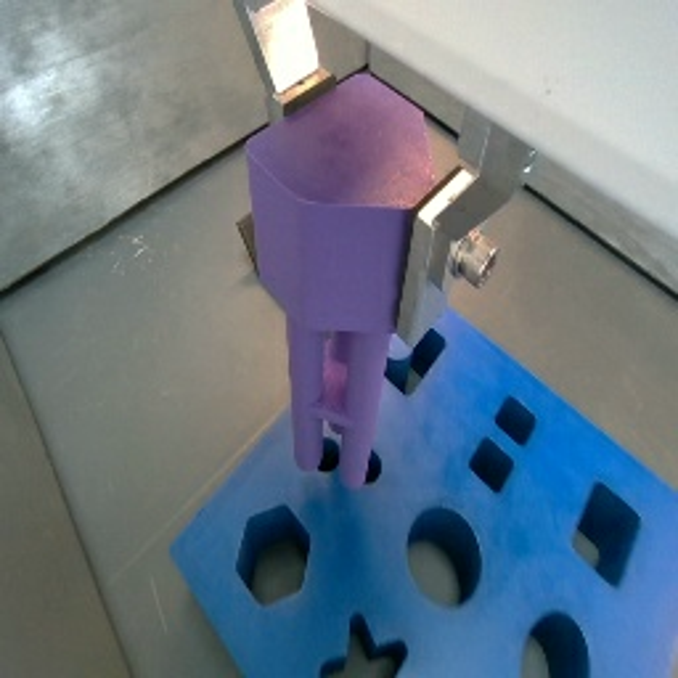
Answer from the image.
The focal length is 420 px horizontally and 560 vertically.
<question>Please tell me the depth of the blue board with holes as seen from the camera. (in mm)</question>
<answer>241</answer>
